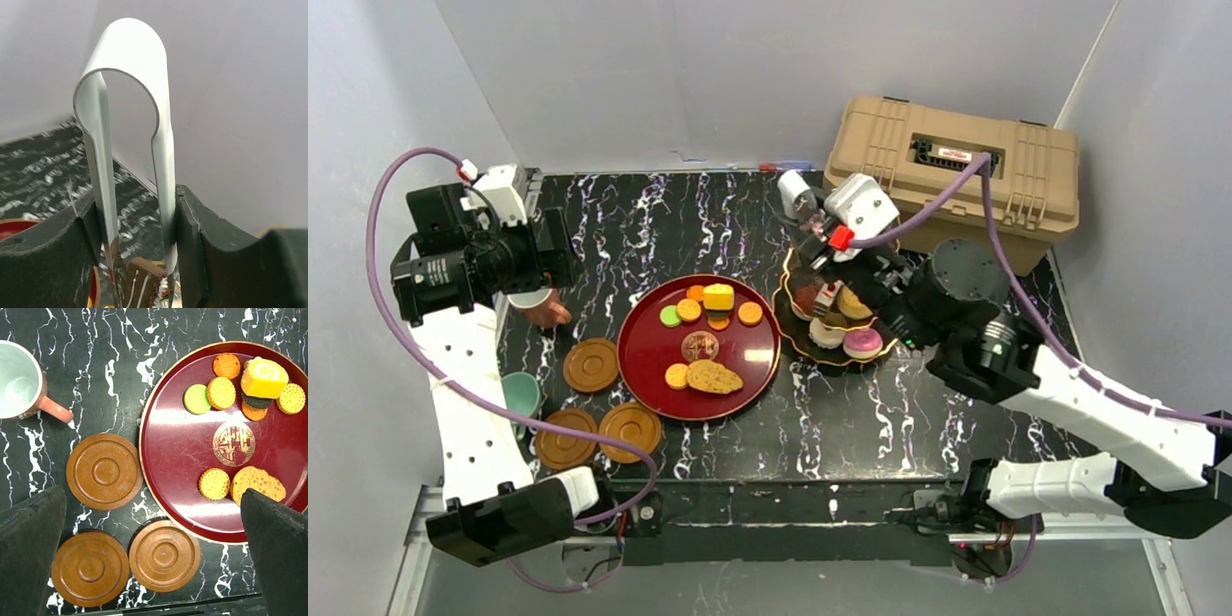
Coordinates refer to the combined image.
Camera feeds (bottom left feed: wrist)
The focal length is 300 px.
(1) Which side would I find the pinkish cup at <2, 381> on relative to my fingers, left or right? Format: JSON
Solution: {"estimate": "left"}
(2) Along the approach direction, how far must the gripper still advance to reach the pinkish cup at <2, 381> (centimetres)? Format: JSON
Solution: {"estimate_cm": 23.0}
